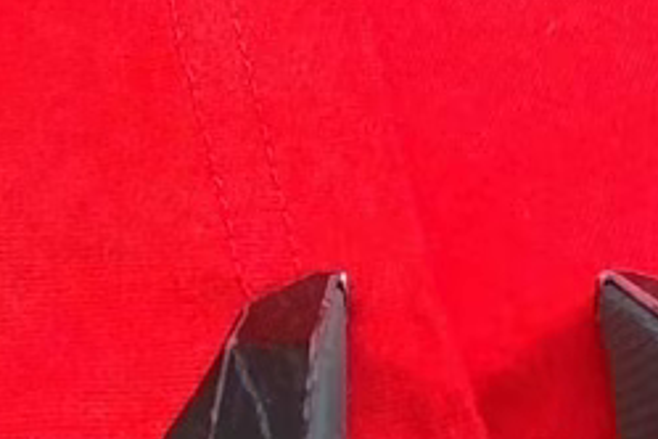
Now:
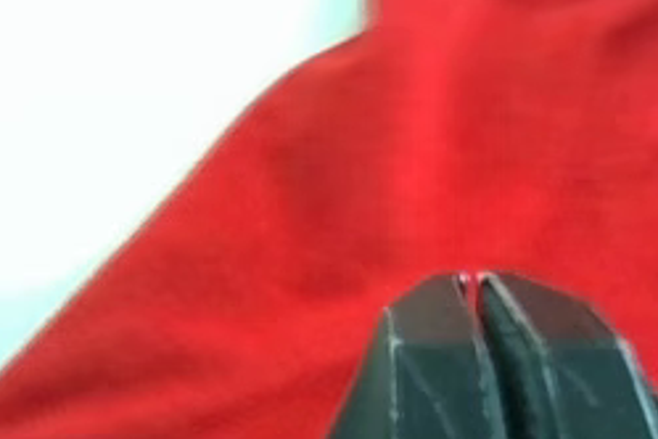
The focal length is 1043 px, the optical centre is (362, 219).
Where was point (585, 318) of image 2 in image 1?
on the gripper
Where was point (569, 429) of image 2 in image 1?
on the gripper
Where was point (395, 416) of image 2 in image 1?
on the gripper
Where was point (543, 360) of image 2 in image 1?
on the gripper
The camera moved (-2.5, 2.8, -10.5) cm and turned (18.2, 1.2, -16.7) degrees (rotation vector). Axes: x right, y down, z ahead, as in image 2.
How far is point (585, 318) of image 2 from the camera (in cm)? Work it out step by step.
In image 1: it moves with the camera, so can't triangulate
Depth by eye ~ 8.3 cm
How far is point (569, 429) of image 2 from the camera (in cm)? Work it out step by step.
In image 1: it moves with the camera, so can't triangulate
Depth by eye ~ 6.9 cm
